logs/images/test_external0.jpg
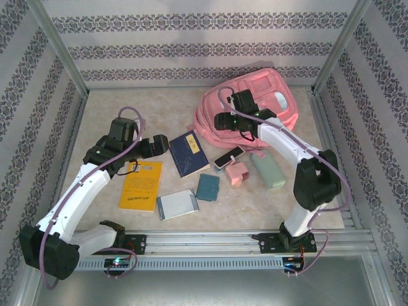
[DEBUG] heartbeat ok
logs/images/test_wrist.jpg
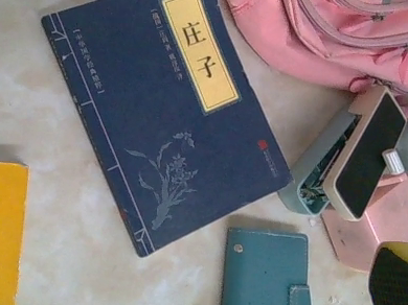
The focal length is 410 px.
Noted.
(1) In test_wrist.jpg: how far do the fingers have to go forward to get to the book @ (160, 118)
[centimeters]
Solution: 20.2 centimetres
